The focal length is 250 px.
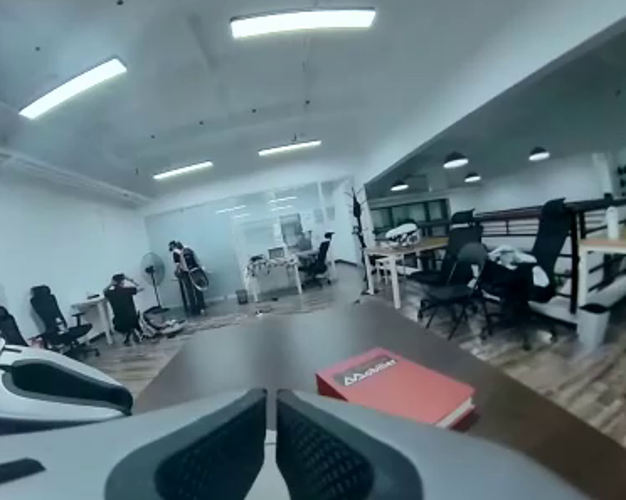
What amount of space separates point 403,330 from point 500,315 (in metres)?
1.966

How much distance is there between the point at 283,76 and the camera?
11.571 feet

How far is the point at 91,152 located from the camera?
3.471 m

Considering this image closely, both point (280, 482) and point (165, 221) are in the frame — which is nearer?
point (280, 482)

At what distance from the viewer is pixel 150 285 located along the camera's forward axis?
500.5cm

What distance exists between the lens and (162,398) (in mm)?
464

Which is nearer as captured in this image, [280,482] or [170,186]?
[280,482]

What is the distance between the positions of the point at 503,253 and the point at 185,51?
396.2cm

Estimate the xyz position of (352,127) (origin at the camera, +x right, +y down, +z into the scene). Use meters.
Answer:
(0.963, -2.838, 5.692)

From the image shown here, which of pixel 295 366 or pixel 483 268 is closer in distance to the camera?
pixel 295 366

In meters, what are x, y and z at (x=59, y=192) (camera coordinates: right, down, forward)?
(-4.046, -1.038, 2.891)

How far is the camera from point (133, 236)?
16.058 ft

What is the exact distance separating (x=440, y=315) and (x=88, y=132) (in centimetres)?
572.2

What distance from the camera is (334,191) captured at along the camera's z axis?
19.531 ft

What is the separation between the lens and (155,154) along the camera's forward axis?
15.250 ft

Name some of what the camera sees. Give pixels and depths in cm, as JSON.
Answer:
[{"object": "red book", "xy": [397, 388], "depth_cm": 39.2}]

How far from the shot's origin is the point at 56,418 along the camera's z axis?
0.084m

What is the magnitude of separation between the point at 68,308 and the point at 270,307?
10.888 ft
